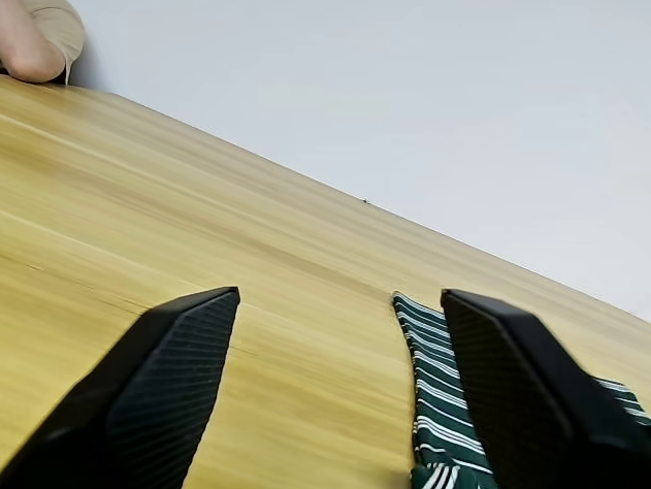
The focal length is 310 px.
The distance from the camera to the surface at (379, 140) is 0.63 meters.
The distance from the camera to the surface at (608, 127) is 0.58 meters.
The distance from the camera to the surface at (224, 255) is 0.30 meters.
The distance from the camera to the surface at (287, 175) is 0.61 meters.
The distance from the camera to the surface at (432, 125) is 0.61 meters.
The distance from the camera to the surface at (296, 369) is 0.20 meters.
